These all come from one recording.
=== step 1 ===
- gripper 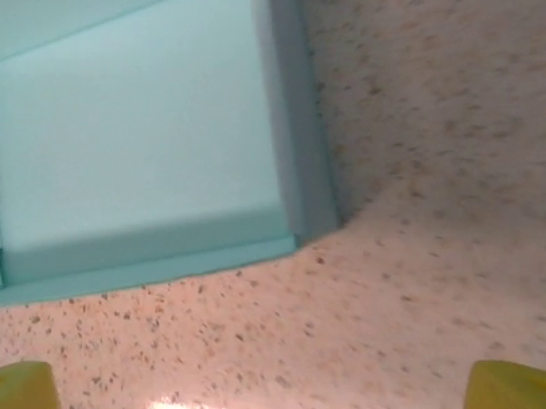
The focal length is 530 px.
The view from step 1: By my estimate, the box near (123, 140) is 204 millimeters from the camera.
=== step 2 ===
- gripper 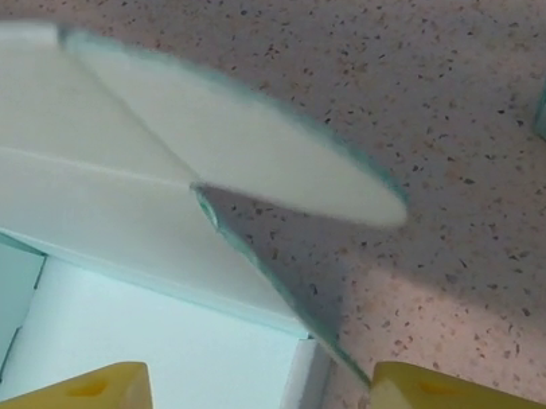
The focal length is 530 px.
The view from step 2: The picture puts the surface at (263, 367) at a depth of 212 millimeters.
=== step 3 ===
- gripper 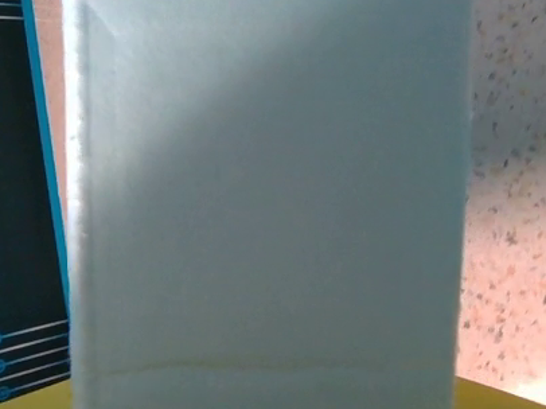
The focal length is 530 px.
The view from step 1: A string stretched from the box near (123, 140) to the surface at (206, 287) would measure 66 millimeters.
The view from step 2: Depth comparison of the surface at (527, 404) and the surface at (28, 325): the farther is the surface at (28, 325).
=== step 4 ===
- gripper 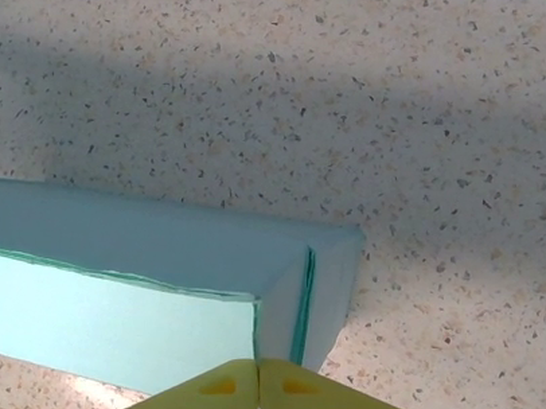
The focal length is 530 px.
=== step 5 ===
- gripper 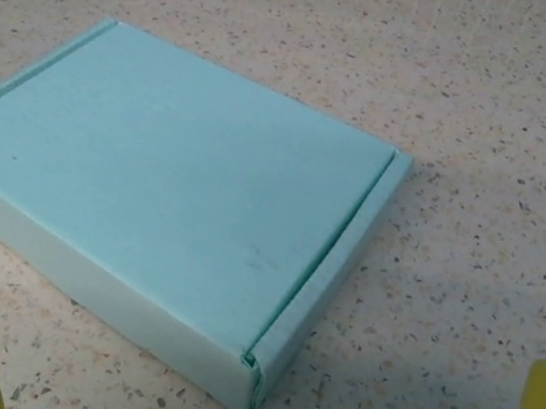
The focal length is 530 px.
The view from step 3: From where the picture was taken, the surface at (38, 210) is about 719 millimeters away.
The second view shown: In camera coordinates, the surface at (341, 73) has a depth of 240 millimeters.
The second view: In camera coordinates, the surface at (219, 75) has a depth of 258 millimeters.
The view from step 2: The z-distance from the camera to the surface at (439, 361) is 197 millimeters.
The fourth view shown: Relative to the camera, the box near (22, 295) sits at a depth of 128 millimeters.
